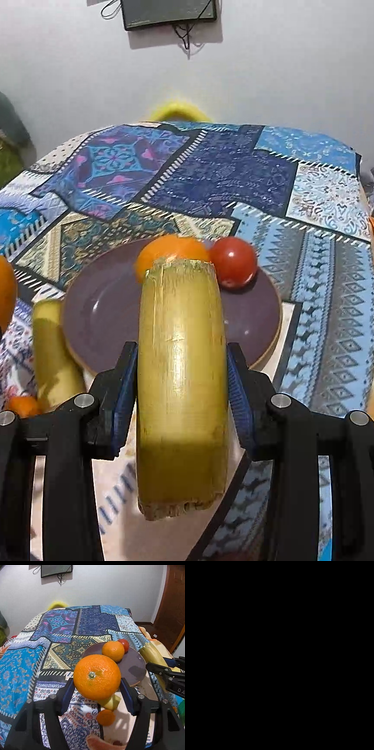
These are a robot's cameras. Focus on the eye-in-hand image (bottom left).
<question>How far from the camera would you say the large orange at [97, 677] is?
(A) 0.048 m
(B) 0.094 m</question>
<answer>B</answer>
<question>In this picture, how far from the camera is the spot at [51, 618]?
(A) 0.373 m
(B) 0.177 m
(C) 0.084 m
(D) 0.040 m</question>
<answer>A</answer>
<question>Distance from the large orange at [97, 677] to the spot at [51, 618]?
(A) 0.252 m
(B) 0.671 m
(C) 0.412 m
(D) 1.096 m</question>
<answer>C</answer>
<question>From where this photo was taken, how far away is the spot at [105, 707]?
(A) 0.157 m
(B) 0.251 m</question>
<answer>A</answer>
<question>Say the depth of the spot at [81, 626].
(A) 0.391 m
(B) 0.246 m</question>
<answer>A</answer>
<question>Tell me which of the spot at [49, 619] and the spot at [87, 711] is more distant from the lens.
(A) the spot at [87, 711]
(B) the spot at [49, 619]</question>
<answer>B</answer>
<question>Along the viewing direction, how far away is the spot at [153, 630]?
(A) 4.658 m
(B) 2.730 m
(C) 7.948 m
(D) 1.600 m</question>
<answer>D</answer>
